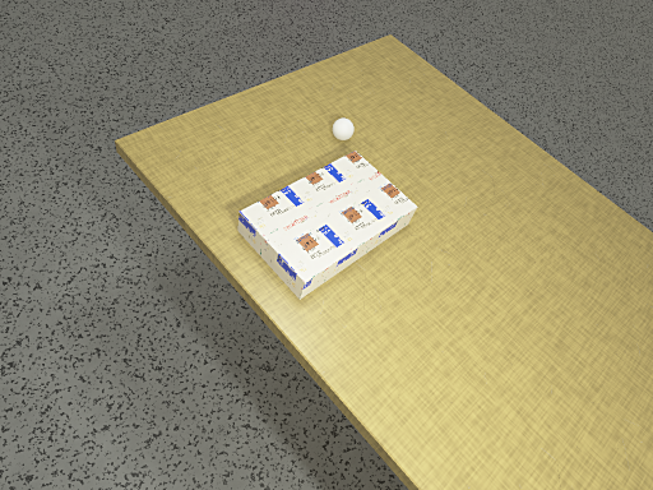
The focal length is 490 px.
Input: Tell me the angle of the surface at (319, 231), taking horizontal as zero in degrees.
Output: 0°
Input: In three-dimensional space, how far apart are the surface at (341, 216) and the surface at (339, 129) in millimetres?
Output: 216 mm
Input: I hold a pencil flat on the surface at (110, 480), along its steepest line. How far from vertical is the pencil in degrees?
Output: 90°
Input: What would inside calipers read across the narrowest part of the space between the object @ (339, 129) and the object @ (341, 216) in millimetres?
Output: 63 mm
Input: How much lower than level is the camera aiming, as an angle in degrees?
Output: 53°
